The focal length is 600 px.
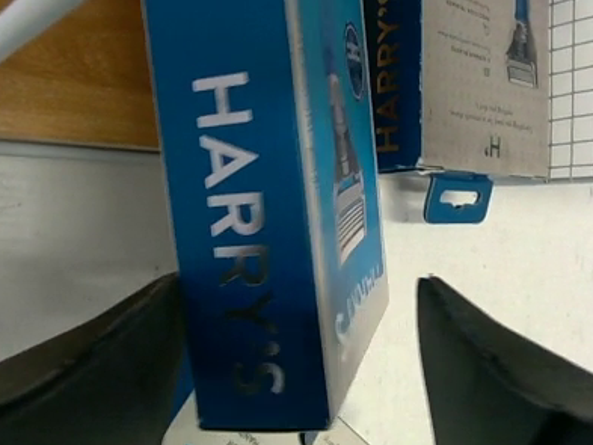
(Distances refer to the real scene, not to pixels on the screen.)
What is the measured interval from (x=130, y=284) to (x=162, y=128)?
4.07 inches

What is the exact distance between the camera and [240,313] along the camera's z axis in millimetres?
131

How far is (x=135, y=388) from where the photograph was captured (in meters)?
0.111

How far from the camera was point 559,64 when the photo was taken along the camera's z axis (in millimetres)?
420

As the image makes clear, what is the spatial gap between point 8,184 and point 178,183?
9.0cm

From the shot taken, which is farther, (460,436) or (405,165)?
(405,165)

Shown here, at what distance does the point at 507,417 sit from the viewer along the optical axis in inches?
3.07

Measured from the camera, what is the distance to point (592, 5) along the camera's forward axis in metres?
0.458

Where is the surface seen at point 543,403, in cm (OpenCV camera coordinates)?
(3.0, 2.2, 7.0)

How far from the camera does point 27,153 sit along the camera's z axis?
19.1 centimetres

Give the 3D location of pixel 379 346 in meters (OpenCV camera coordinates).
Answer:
(0.042, 0.063, 0.300)

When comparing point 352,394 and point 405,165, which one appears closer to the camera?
point 405,165

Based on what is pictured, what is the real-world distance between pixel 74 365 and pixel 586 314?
0.452 m

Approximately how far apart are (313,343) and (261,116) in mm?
49

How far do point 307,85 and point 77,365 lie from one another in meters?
0.069

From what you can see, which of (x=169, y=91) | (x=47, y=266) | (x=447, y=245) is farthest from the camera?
(x=447, y=245)

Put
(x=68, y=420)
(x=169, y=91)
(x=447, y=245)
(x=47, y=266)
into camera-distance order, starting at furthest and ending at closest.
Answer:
(x=447, y=245) → (x=47, y=266) → (x=169, y=91) → (x=68, y=420)

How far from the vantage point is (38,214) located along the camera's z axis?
0.195 m

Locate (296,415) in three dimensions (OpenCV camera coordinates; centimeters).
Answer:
(0.0, 4.3, 13.2)

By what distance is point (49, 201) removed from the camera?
197 mm

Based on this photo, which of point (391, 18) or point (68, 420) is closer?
point (68, 420)

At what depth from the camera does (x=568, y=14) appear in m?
0.431
